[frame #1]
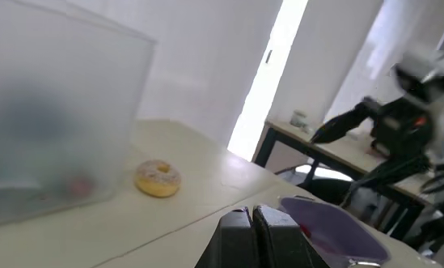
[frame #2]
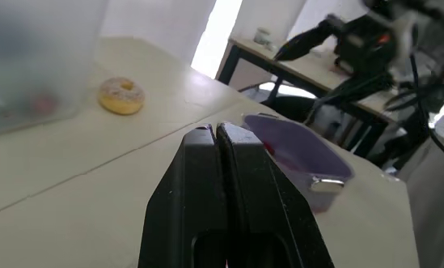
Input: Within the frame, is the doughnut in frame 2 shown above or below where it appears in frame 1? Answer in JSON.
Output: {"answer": "above"}
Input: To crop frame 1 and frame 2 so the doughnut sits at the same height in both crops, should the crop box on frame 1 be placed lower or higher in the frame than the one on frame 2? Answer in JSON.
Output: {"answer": "lower"}
